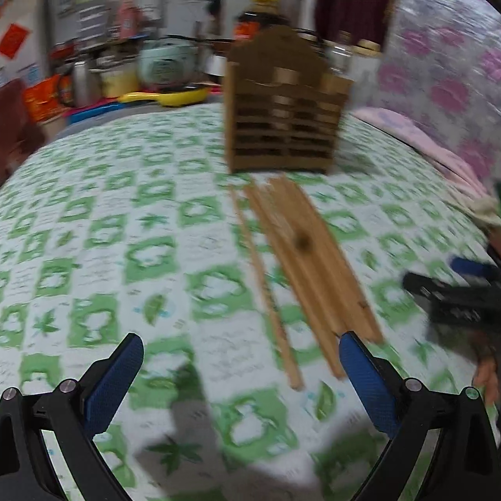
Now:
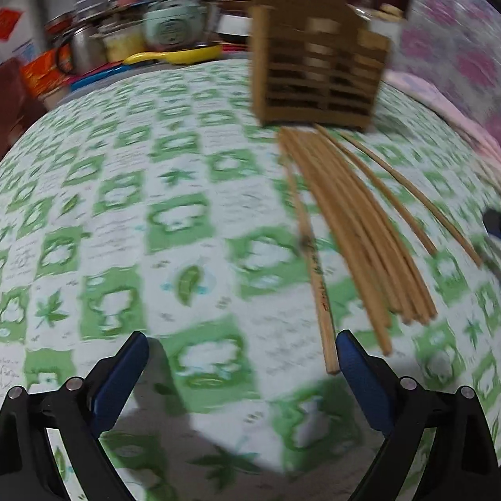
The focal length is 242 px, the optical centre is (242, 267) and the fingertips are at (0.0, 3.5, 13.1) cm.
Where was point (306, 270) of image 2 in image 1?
[250, 300]
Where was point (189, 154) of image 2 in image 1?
[165, 200]
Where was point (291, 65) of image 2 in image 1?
[256, 117]
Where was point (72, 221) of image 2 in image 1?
[65, 253]
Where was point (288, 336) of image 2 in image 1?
[230, 352]
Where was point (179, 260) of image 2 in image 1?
[148, 290]
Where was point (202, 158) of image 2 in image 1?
[175, 205]
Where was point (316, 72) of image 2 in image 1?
[279, 121]
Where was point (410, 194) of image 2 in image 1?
[363, 228]
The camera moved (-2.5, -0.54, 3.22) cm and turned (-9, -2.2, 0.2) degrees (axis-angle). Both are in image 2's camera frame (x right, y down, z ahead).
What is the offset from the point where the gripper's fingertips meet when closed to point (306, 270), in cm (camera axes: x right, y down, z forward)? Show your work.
Same point in image 1: (250, 300)
Lens distortion: small
Without the rotation = (250, 300) rotated by (9, 2.2, -0.2) degrees = (259, 262)
Shift in x = 259 - 306 = -47 px
Pixels from centre = 259 - 242 = 17 px
Depth = (focal length * move right - pixels from centre * move ahead) / shift = (242 * (-2.5) - 17 * 3.22) / (-47) = (-605 - 54.74) / (-47) = -659.74 / (-47) = 14.0 cm
Right of the camera = (x - centre x) * depth / focal length = (306 - 242) * 14.0 / 242 = 3.7 cm
Down from the camera = (y - centre y) * depth / focal length = (270 - 267) * 14.0 / 242 = 0.2 cm
Offset = (right, down, depth) - fingertips = (3.7, 0.2, 14.0) - (0.0, 3.5, 13.1) = (3.7, -3.3, 0.9) cm
Between the fingers? no
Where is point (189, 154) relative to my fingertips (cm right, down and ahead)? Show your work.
Same point in image 1: (165, 200)
Lens distortion: too large to triangulate
Estimated depth ~ 19.3 cm
Right of the camera ~ -4.7 cm
Down from the camera ~ -10.0 cm
Offset = (right, down, depth) - fingertips = (-4.7, -10.0, 19.3) - (0.0, 3.5, 13.1) = (-4.7, -13.5, 6.2) cm
Between the fingers? no
